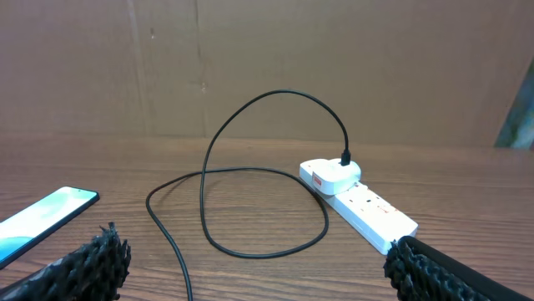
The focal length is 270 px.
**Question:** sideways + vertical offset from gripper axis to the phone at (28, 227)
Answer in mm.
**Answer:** left by 311 mm and down by 168 mm

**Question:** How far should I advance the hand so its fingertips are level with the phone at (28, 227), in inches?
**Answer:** 8.0 in

